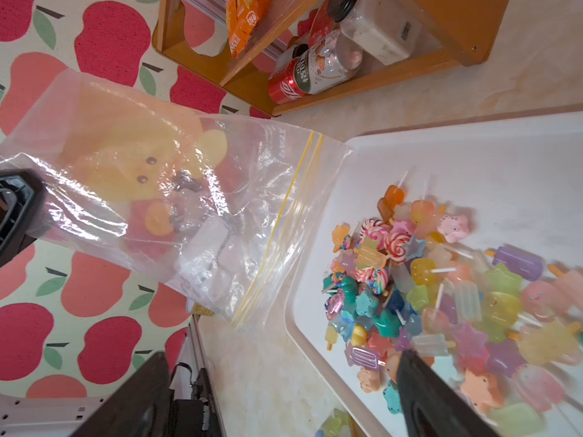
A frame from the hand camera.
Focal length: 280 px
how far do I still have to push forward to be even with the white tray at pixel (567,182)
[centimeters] 11.3
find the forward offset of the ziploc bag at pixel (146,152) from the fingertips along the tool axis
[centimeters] 11.5
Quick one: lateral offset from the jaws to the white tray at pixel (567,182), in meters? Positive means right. 0.191
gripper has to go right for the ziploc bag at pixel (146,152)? nope
